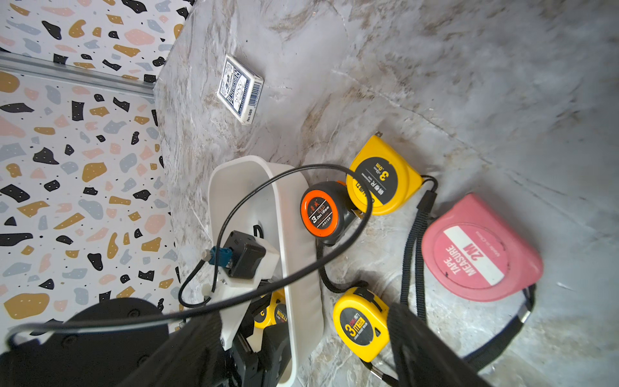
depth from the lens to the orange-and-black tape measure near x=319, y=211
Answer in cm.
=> Looks like 21.5cm.
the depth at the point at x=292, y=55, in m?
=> About 0.271m from the camera.
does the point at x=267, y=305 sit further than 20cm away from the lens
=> yep
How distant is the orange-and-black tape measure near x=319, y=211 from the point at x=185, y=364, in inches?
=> Best guess: 6.2in.
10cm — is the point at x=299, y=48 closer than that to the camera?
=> nope
